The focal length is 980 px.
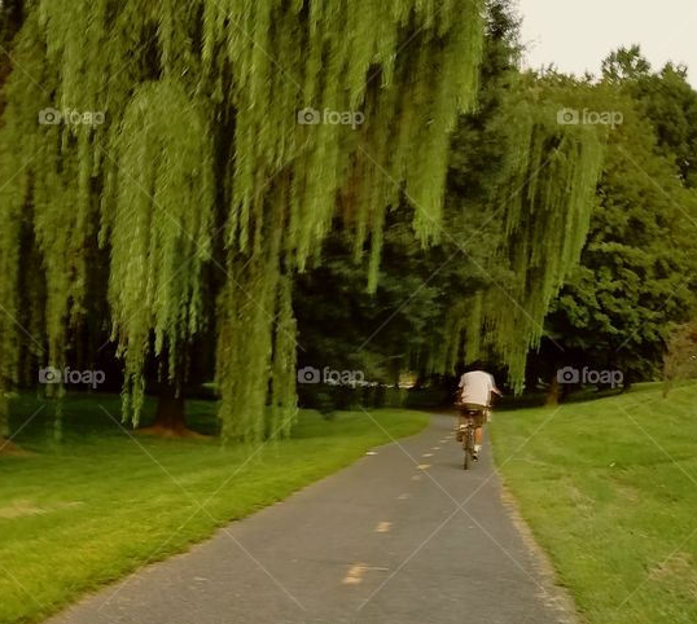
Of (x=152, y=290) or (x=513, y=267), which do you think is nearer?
(x=152, y=290)

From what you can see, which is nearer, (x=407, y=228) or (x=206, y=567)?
(x=206, y=567)

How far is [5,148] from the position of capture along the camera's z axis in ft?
36.4

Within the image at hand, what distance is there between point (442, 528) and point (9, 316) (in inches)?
224

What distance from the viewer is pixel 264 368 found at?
11659 mm

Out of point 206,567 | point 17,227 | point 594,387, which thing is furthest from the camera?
point 594,387

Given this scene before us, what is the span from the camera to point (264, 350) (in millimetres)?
11623

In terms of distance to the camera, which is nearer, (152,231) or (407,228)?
(152,231)

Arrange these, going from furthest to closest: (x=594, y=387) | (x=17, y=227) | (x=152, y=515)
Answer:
(x=594, y=387)
(x=17, y=227)
(x=152, y=515)

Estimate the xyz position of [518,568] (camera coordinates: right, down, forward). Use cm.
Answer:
(129, 195, 759)

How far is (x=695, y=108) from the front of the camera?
54279 millimetres

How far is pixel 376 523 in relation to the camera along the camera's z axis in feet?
31.4

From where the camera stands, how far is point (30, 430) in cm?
1833

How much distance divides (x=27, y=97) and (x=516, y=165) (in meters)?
10.9

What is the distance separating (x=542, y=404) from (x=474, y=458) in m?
28.7

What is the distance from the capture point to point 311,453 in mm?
17147

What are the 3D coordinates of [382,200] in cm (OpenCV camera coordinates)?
(42, -140, 1228)

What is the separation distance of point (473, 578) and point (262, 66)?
5.93 meters

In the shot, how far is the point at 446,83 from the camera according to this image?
11522mm

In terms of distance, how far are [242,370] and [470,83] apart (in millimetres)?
4308

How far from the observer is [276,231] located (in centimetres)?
1140

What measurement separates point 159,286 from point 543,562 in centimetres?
491

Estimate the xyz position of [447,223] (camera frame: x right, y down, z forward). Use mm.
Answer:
(1884, -1699, 18830)
